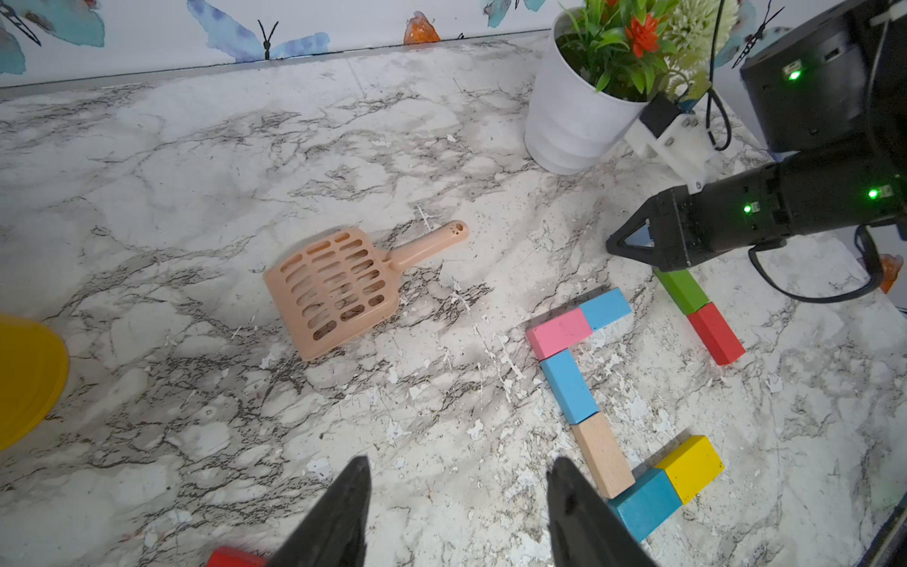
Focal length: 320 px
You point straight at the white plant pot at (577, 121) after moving 12 cm to the right and 8 cm up.
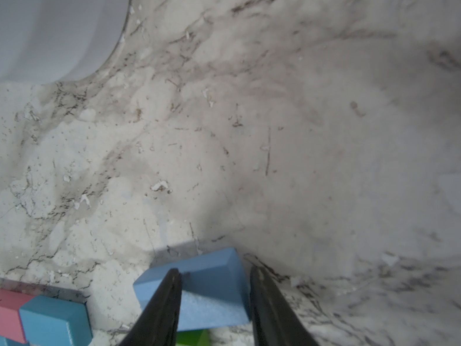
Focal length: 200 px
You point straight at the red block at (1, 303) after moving 18 cm to the left and 8 cm down.
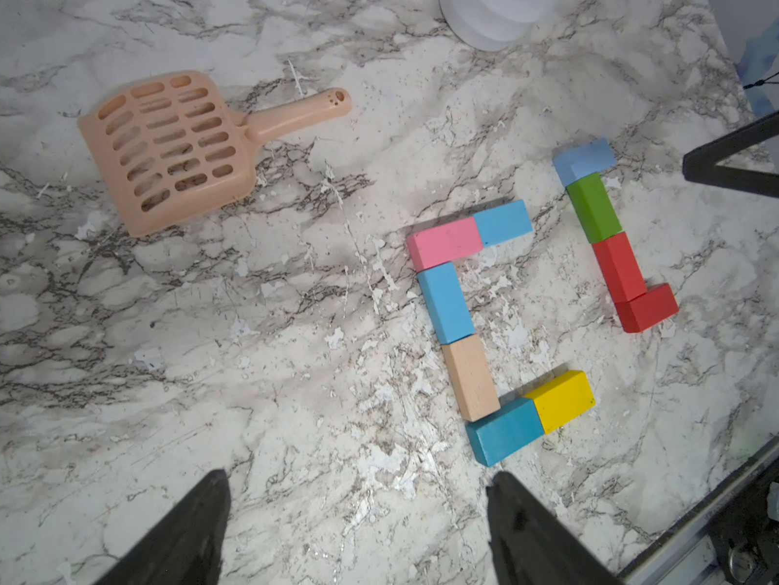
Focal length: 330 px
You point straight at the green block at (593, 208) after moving 23 cm to the right and 2 cm up.
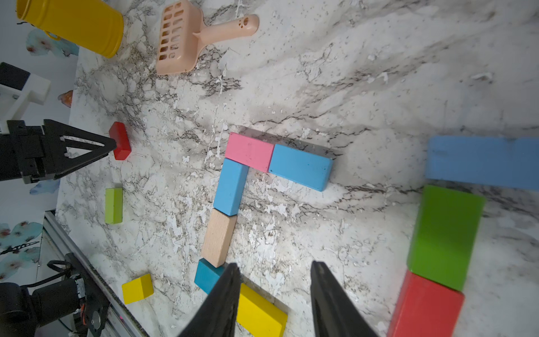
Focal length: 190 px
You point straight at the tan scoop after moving 12 cm to the left and 12 cm up.
